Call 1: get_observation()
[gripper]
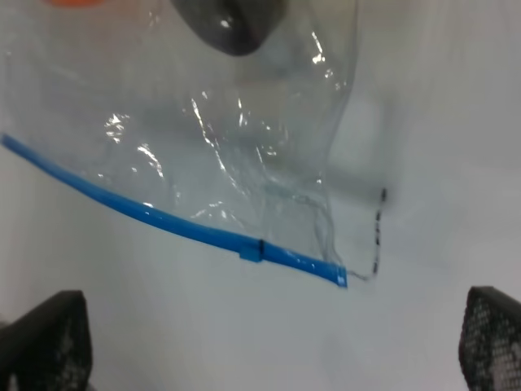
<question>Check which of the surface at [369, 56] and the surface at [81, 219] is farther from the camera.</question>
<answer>surface at [81, 219]</answer>
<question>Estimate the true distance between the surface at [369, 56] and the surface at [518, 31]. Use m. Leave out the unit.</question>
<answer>0.064</answer>
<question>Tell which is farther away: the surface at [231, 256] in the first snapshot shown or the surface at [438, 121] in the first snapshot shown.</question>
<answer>surface at [231, 256] in the first snapshot shown</answer>
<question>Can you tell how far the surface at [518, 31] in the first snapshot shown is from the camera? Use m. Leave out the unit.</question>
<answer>0.190</answer>
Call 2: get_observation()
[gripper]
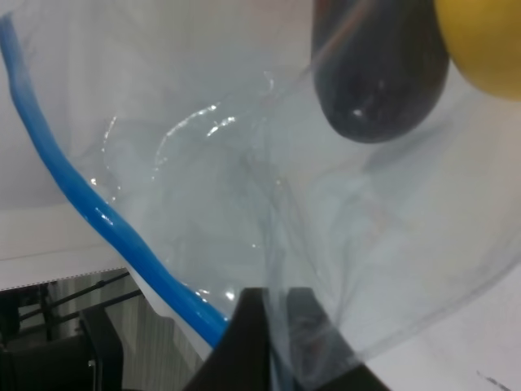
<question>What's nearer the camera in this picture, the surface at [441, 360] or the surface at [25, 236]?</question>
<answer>surface at [441, 360]</answer>
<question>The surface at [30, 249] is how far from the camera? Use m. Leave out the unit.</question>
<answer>1.345</answer>
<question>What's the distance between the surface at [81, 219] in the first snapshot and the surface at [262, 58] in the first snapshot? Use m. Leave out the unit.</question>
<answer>0.247</answer>
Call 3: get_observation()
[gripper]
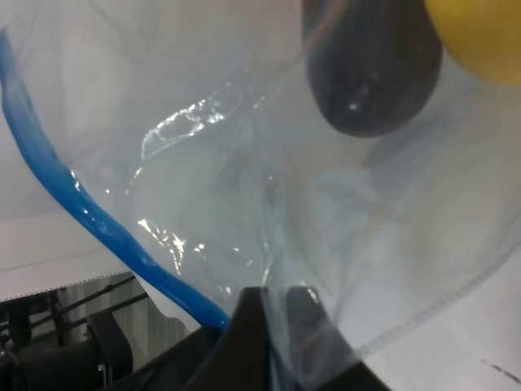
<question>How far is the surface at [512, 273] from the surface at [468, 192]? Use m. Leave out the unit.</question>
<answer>0.039</answer>
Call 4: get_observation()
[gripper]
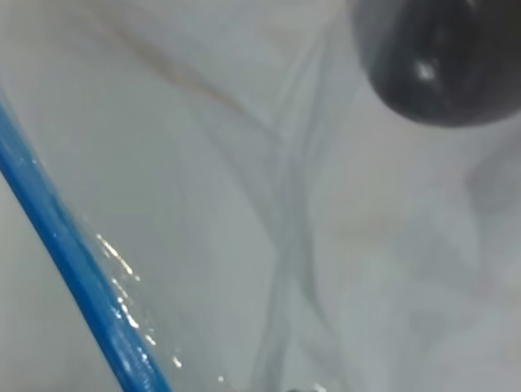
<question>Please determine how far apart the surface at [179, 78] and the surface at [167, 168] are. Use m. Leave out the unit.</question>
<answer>0.039</answer>
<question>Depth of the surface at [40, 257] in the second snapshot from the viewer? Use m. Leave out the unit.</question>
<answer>1.364</answer>
